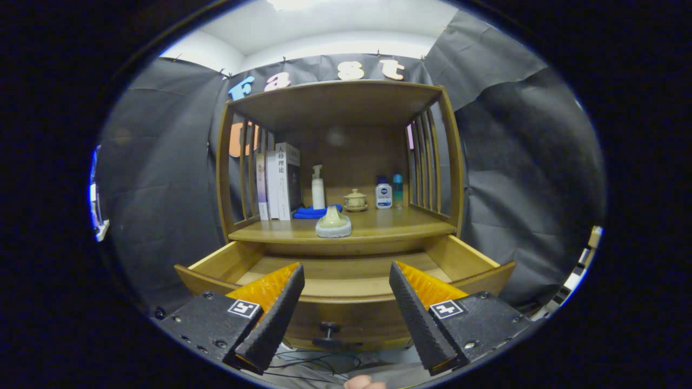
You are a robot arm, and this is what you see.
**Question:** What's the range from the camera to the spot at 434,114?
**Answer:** Roughly 88.3 cm.

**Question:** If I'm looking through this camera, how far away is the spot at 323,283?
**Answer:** 32.8 cm.

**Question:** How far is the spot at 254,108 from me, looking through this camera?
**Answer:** The camera is 36.5 cm from the spot at 254,108.

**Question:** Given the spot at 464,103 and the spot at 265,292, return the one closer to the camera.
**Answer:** Pretty sure it's the spot at 265,292.

